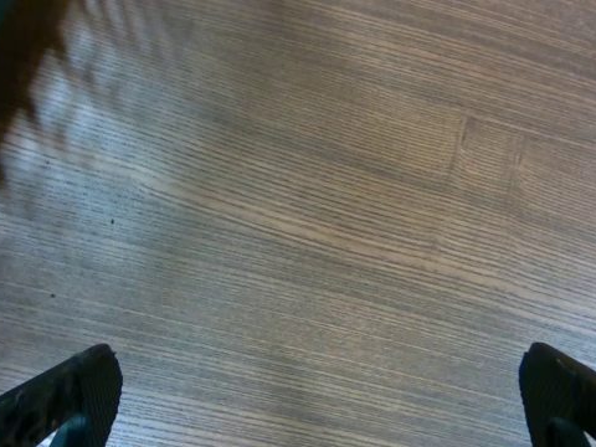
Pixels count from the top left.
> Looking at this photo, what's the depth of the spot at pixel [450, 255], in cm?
The spot at pixel [450, 255] sits about 21.6 cm away.
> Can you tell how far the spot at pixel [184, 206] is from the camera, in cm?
About 21.3 cm.
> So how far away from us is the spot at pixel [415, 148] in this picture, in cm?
Depth: 22.4 cm.
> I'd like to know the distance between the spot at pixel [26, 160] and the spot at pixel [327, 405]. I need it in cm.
I get 19.6 cm.
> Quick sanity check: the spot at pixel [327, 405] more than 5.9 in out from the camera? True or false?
True.
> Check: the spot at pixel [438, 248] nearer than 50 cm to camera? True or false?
True.
